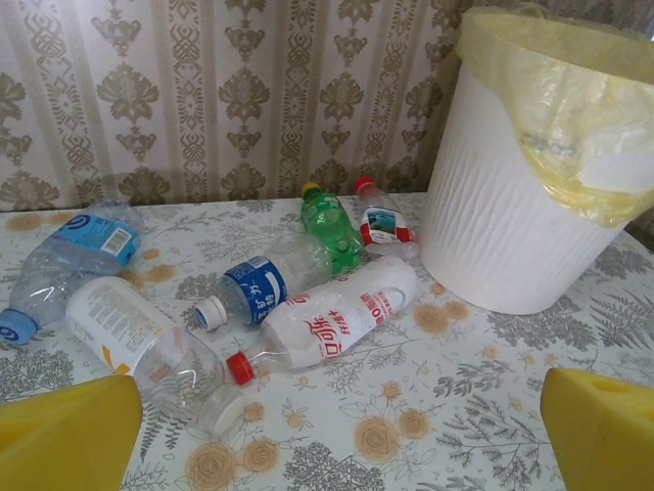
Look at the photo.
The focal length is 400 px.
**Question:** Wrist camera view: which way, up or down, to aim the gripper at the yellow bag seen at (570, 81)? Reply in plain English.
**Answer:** From the wrist cam's viewpoint, getting the tool on the yellow bag seen at (570, 81) means going up.

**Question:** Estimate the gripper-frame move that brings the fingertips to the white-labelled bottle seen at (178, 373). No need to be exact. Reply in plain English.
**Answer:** The hand-frame displacement from the fingertips to the white-labelled bottle seen at (178, 373) is 13 cm left, 17 cm down and 18 cm forward.

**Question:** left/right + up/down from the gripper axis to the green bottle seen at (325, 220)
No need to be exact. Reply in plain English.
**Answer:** Aligning the claw with the green bottle seen at (325, 220) in the gripper's own frame takes 1 cm left and 13 cm down.

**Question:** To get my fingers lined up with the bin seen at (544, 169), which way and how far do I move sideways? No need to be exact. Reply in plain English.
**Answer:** Measured sideways from the fingers, the position of the bin seen at (544, 169) is 20 cm right.

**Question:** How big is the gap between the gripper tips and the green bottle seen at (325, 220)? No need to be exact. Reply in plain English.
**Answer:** The green bottle seen at (325, 220) sits 44 cm from the gripper's fingertips.

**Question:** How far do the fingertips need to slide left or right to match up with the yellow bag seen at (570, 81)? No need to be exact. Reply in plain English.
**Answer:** The horizontal offset in the image from the tool tip to the yellow bag seen at (570, 81) is 20 cm right.

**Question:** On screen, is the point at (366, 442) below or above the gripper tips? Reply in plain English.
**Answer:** In the photo, the point at (366, 442) is below the gripper tips.

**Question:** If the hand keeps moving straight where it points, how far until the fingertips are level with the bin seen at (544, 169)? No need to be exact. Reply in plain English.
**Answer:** The gripper's remaining advance to be level with the bin seen at (544, 169) is 30 cm.

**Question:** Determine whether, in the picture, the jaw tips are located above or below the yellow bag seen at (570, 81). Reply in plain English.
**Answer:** The jaw tips appear below the yellow bag seen at (570, 81) in the picture.

